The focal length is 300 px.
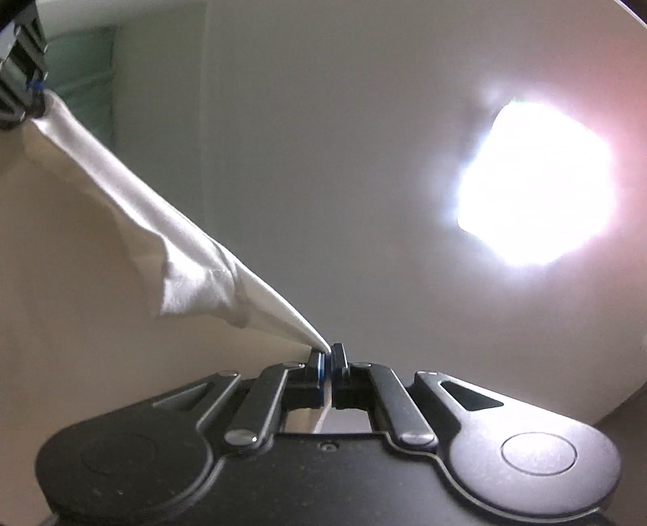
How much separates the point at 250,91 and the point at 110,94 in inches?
35.51

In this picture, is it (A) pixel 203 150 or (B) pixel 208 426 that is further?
(A) pixel 203 150

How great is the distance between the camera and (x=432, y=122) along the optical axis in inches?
36.52

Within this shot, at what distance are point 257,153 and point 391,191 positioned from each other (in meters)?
0.572

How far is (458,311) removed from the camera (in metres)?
1.292

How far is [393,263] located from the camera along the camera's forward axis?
4.139 feet

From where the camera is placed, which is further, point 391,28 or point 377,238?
point 377,238

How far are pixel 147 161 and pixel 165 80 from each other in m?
0.442

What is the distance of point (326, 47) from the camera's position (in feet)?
2.821

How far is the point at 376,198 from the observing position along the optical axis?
1.139m

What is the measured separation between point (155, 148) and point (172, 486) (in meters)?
1.621

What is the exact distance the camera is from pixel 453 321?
1324 millimetres

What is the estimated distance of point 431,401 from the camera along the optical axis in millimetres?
75

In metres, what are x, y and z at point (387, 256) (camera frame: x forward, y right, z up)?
(1.251, 0.244, 0.118)

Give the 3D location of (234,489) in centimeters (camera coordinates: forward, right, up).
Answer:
(4.3, -1.7, -3.7)

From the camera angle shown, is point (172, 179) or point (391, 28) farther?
point (172, 179)

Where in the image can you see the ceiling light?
(533, 186)

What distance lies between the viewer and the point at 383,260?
126.6 cm
